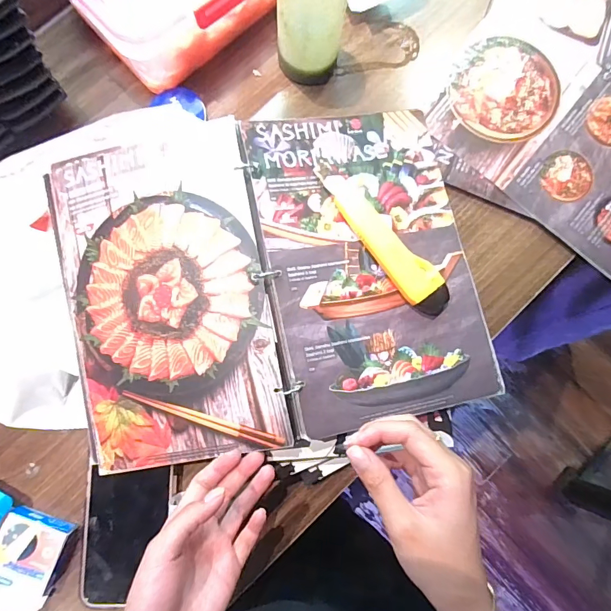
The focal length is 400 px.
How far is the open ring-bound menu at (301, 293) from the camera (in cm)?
38.3
